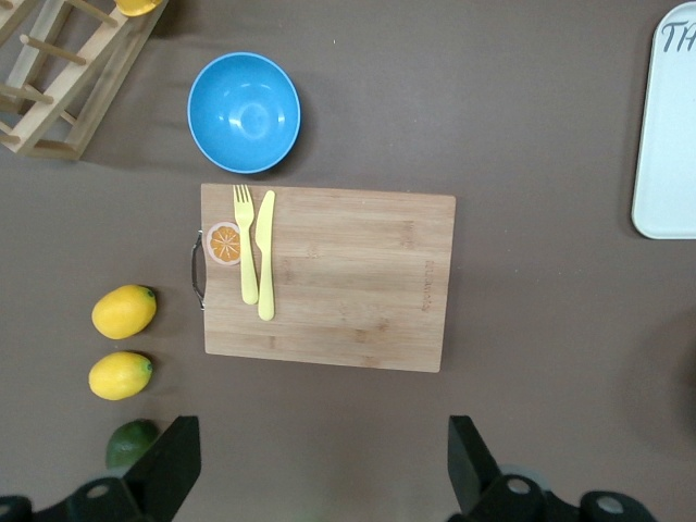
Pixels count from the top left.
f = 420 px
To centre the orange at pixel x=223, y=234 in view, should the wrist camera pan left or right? left
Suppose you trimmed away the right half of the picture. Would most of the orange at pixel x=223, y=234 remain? yes
